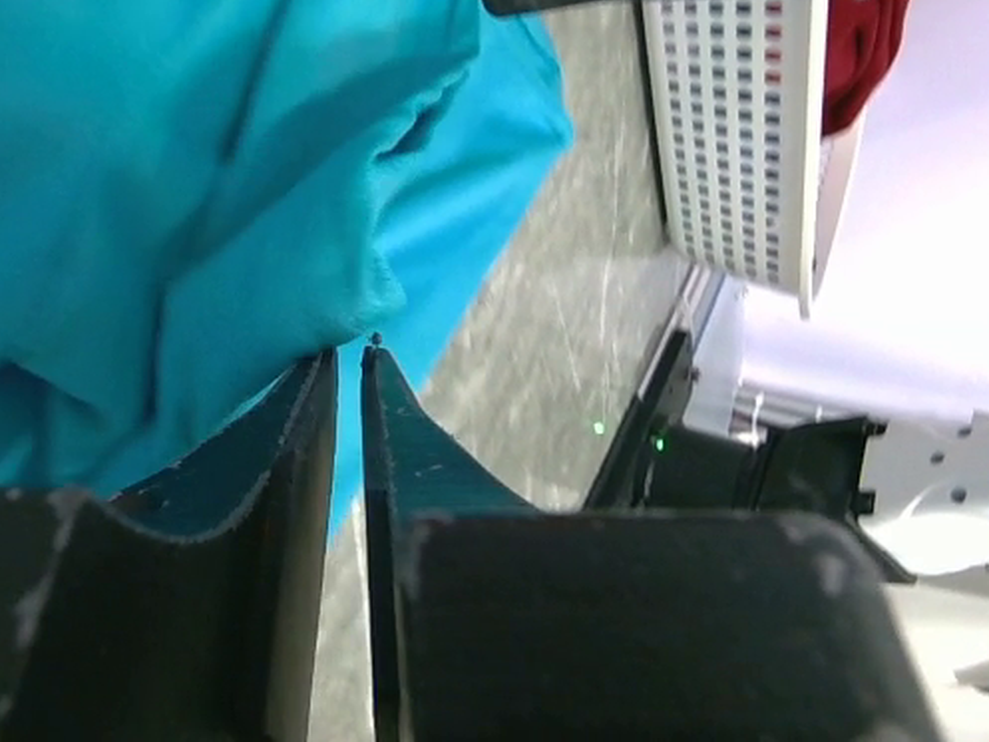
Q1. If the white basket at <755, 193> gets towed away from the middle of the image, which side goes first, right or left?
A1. right

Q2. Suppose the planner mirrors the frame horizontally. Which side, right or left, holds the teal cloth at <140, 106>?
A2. right

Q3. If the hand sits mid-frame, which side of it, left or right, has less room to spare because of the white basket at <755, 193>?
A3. right

